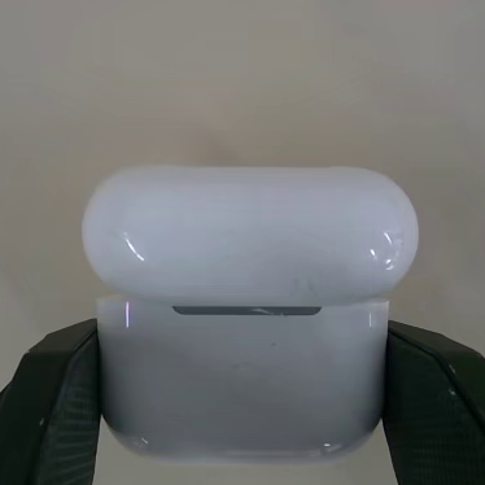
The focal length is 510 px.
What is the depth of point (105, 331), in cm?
8.7
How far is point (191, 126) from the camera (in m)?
0.111
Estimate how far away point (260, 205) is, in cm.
7.4
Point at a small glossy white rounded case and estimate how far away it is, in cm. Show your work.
Location: (245, 324)
Endpoints: (248, 459), (250, 167)
Size in pixels = √((250 - 248)² + (459 - 167)²) = 292 px
True size ≈ 4.8 cm
Distance from the camera = focal length · true size / size in pixels = 510 · 4.8 / 292 = 8.4 cm
